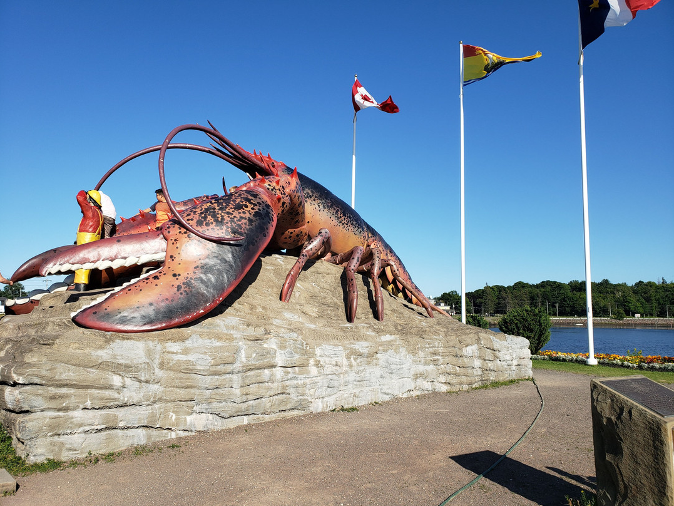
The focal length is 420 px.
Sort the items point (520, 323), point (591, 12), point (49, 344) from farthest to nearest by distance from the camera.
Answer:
1. point (520, 323)
2. point (591, 12)
3. point (49, 344)

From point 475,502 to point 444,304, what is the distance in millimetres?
66945

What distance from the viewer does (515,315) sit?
1536 centimetres

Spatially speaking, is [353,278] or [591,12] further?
[591,12]

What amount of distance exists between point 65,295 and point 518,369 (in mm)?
8816

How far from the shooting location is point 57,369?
3.78 m

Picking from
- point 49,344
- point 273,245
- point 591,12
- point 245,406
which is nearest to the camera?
point 49,344

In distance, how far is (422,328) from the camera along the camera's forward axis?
7.66m

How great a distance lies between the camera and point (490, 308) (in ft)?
215

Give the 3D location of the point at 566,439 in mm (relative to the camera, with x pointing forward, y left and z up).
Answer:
(5201, -2856, -2322)

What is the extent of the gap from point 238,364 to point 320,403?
1508 mm

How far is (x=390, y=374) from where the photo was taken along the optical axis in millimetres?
6692

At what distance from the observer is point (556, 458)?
4510mm

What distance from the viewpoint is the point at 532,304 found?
65.4 m

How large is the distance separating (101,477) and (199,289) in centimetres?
201

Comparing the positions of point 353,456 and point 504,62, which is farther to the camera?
point 504,62

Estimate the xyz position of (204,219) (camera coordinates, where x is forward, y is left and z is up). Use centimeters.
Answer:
(532, 168, 43)

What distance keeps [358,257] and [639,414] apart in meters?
5.20

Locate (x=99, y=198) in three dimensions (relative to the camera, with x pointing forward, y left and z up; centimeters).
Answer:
(647, 368, 84)

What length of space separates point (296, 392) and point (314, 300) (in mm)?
1718

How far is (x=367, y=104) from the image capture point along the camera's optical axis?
1472 centimetres

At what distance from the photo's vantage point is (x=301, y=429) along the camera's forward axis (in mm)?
5070

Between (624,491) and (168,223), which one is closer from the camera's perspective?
(624,491)
